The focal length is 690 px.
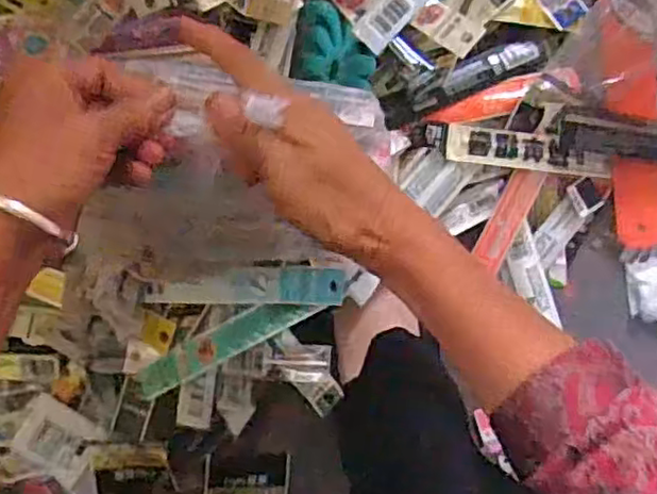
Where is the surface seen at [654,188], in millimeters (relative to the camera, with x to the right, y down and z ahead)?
(244, -44, 514)

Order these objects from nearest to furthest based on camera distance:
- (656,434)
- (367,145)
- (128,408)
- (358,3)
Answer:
1. (656,434)
2. (367,145)
3. (358,3)
4. (128,408)

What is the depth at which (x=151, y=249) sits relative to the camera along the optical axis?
0.468 m

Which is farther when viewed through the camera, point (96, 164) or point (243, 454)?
point (243, 454)

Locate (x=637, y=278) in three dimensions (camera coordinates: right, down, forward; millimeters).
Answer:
(241, 24, 539)

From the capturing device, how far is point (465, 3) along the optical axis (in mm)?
477

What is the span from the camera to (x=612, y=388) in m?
0.296

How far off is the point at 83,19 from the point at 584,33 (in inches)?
13.75

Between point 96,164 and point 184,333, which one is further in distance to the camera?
point 184,333

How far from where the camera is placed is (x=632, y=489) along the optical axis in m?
0.277

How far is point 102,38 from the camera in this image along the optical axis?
18.12 inches

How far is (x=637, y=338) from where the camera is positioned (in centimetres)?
54.7

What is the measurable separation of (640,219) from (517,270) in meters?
0.100

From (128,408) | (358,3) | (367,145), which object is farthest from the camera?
(128,408)

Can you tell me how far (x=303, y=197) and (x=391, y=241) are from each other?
4.5 cm

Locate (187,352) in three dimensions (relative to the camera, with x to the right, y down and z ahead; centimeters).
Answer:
(-10.1, 7.5, 49.9)

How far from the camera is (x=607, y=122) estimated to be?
0.492 meters

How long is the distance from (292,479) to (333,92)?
31.6 centimetres

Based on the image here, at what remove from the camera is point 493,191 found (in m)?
0.515

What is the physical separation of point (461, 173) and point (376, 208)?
0.652 feet

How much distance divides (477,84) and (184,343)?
28.1 centimetres

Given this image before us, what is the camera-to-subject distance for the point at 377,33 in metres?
0.462

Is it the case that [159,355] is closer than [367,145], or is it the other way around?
[367,145]
